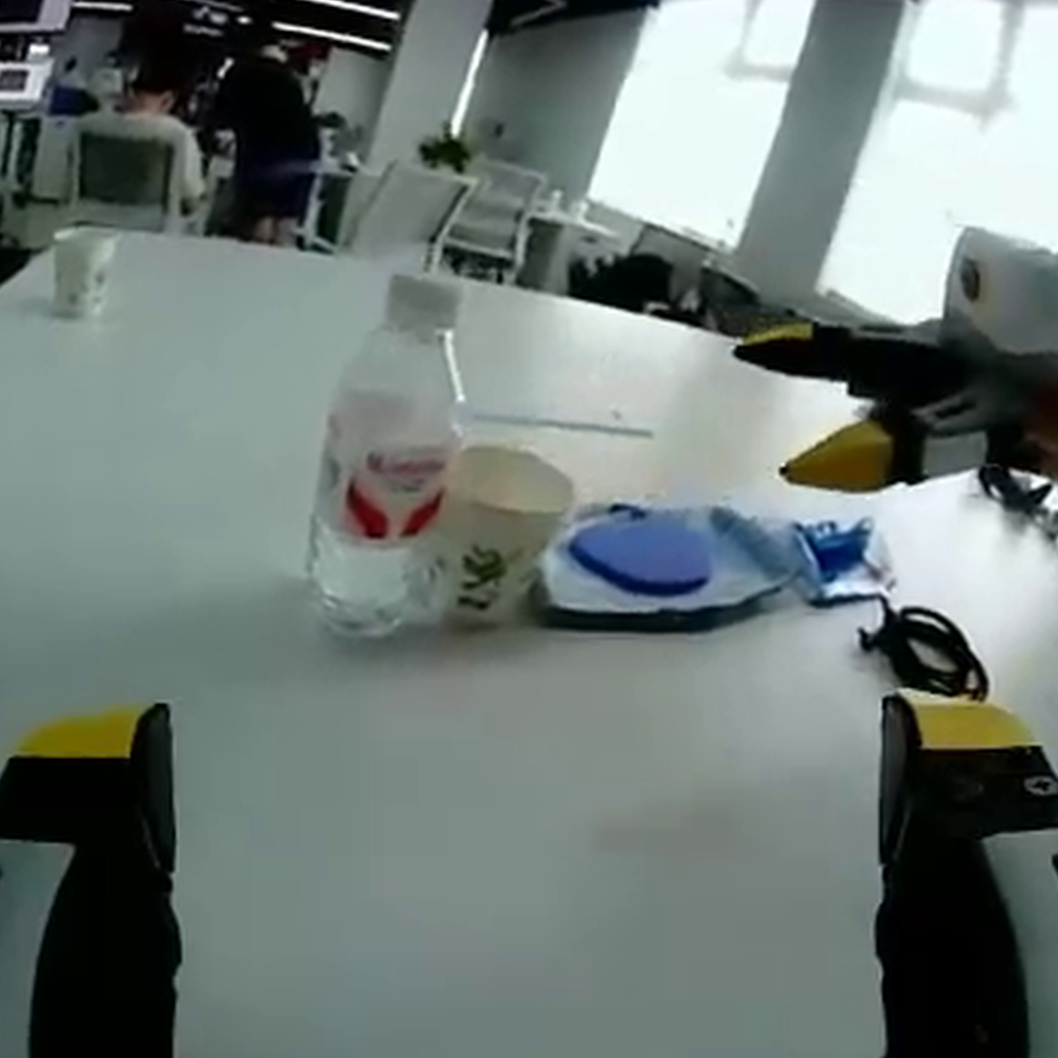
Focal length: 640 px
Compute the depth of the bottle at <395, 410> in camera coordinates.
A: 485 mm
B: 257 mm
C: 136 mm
B
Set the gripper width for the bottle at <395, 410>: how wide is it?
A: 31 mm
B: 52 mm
B
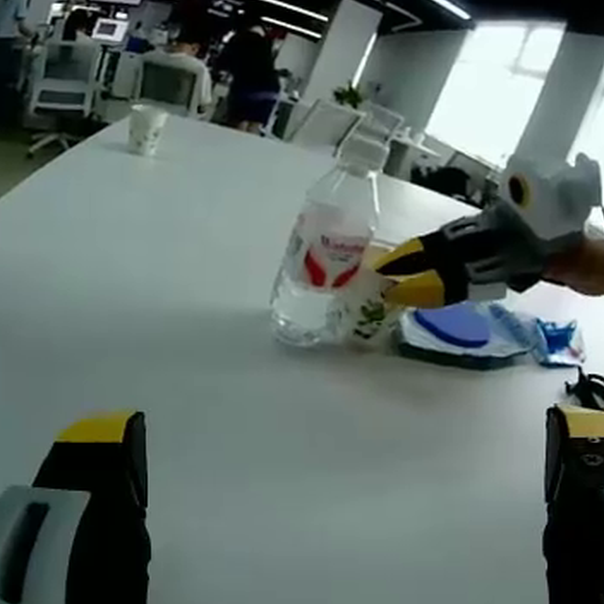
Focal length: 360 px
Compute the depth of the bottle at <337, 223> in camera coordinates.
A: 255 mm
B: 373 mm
A
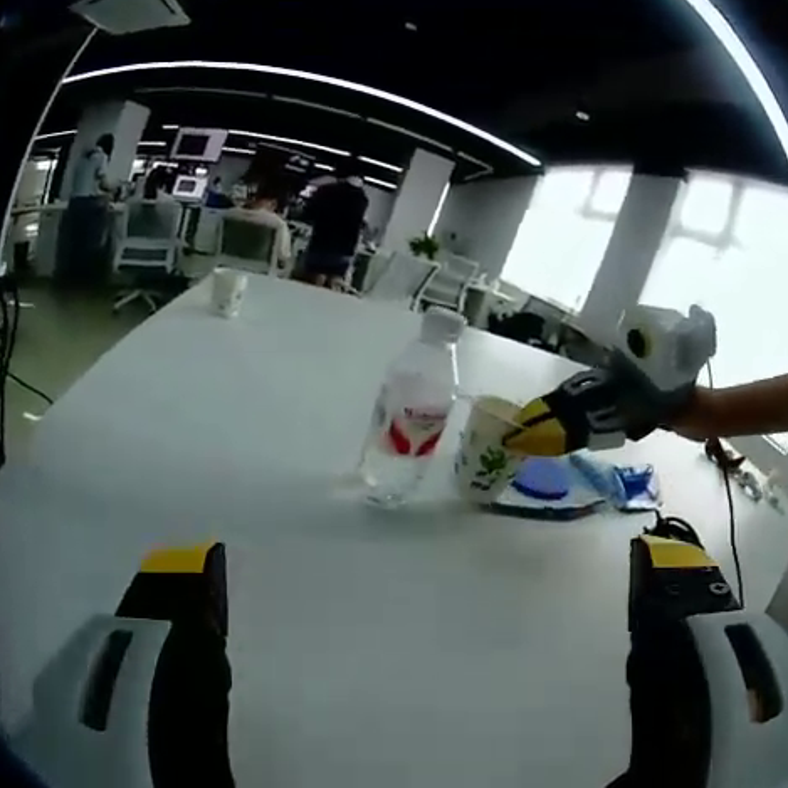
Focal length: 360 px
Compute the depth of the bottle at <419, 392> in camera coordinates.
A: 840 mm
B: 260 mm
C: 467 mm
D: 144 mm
B
